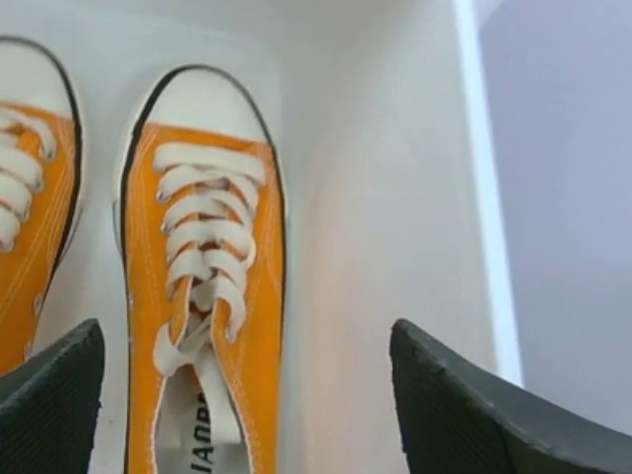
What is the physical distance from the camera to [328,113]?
12.25 inches

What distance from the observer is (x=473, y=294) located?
7.69 inches

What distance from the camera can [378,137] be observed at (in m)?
0.26

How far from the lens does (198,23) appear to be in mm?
368

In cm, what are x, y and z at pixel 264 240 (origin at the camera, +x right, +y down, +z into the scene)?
(-2.4, 0.2, 29.2)

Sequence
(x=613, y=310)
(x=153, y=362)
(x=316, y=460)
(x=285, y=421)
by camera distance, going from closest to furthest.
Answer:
(x=153, y=362)
(x=316, y=460)
(x=285, y=421)
(x=613, y=310)

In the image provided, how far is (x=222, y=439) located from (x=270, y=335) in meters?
0.05

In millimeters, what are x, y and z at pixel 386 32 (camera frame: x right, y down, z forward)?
(29, -85, 267)

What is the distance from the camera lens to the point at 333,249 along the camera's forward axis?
11.30 inches

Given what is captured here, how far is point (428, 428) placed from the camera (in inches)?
4.69

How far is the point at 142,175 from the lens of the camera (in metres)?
0.29

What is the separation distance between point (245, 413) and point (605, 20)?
391 millimetres

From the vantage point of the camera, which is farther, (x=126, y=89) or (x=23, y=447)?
(x=126, y=89)

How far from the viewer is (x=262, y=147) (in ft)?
1.04

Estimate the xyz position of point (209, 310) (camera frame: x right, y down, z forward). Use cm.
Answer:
(-4.3, 3.0, 25.3)

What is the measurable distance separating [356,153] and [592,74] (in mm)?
297

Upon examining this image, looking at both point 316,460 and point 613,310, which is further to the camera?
point 613,310

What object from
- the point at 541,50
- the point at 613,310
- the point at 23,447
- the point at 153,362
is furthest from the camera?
the point at 613,310

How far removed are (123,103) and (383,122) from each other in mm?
161

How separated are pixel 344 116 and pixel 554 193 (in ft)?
1.08

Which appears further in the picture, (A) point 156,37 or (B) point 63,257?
(A) point 156,37

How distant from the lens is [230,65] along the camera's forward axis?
15.03 inches

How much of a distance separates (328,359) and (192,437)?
6.8 cm
